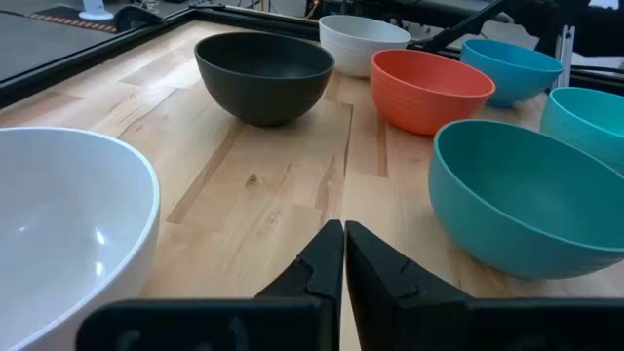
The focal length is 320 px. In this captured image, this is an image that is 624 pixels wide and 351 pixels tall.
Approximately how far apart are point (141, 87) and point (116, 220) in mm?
225

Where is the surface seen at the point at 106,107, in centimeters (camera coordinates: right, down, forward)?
(-21.6, -7.3, 32.4)

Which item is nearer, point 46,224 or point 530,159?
point 46,224

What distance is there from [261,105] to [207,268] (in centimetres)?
17.6

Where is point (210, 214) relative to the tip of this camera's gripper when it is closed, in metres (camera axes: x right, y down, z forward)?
(-0.085, 0.006, 0.115)

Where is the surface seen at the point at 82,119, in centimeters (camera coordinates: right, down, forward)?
(-22.2, -5.7, 29.9)

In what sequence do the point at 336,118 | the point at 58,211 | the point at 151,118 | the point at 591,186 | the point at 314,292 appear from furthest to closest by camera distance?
the point at 336,118 → the point at 151,118 → the point at 591,186 → the point at 58,211 → the point at 314,292

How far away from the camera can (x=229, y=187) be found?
0.25 m

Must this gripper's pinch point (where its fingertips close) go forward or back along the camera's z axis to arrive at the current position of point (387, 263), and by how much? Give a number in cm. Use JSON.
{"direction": "back", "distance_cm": 3.7}

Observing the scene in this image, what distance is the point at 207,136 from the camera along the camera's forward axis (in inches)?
11.82

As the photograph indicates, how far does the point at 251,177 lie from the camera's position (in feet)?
0.87

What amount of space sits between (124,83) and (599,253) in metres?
0.45

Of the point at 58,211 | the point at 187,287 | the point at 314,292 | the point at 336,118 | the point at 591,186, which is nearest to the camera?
the point at 314,292

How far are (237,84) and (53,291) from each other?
0.683 ft

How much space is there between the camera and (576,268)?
19.5cm

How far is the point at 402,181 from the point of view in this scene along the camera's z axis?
291 millimetres

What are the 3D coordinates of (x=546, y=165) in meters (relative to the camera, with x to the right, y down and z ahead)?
(0.201, -0.012, 0.272)

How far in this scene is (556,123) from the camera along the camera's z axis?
367 mm

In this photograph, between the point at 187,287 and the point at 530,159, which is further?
the point at 530,159

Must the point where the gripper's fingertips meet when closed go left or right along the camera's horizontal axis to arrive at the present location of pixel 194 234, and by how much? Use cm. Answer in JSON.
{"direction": "left", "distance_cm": 8.9}

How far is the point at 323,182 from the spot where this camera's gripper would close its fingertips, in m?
0.16

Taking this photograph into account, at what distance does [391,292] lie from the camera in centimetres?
6.0

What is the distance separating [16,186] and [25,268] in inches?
2.14

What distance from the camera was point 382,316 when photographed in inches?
2.54

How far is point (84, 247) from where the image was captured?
0.18 m

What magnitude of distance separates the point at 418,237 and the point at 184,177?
190mm

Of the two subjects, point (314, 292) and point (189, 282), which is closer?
point (314, 292)
